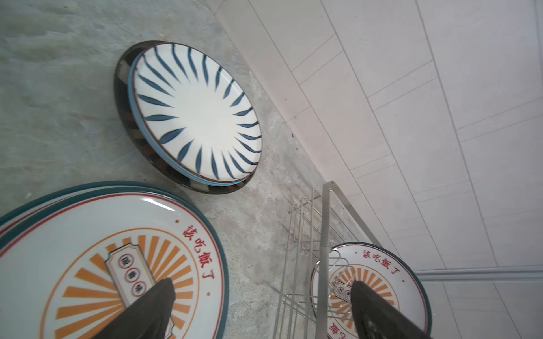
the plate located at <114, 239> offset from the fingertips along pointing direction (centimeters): 7.1
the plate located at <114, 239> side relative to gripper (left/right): left
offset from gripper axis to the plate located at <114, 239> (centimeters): left by 13.9 and down by 3.9
